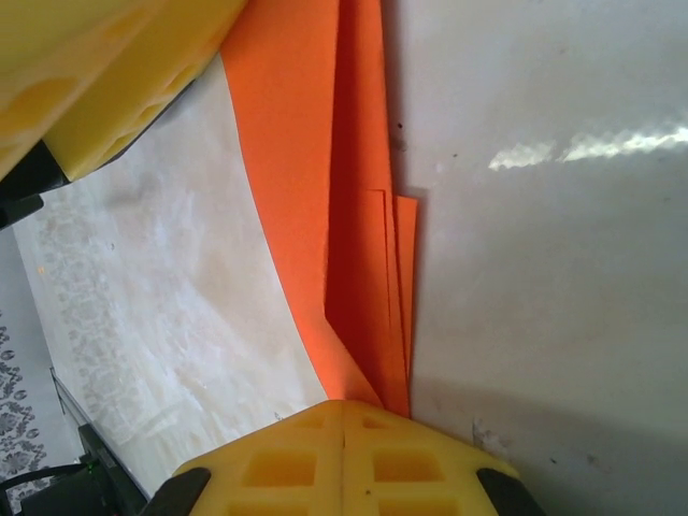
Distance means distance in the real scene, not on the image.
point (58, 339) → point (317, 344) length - 45 cm
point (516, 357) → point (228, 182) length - 8 cm
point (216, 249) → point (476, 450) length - 9 cm
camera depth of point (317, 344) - 9 cm
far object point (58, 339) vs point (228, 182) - point (58, 339)
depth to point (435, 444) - 7 cm
